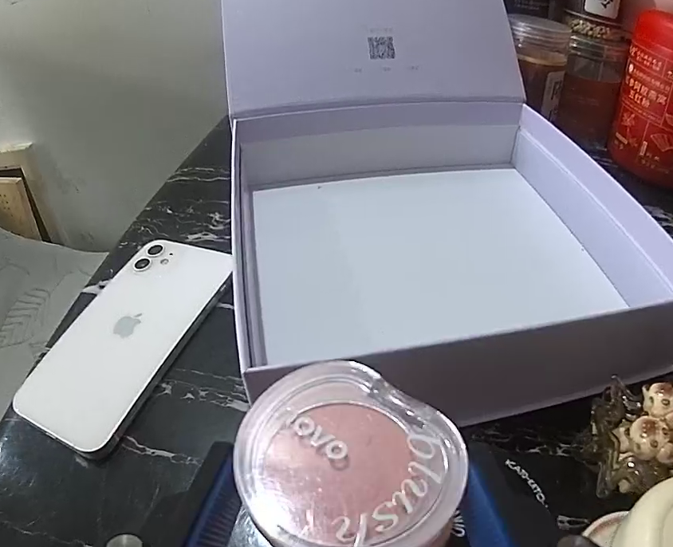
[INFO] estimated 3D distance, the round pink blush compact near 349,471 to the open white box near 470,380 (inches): 3.7
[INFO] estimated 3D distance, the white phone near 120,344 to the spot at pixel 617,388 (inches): 9.6
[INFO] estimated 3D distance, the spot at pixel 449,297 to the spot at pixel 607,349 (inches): 3.8
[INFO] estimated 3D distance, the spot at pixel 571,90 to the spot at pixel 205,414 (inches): 15.6
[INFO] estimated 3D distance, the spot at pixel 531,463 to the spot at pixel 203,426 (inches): 5.8
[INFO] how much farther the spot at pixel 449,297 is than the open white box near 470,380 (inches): 3.2
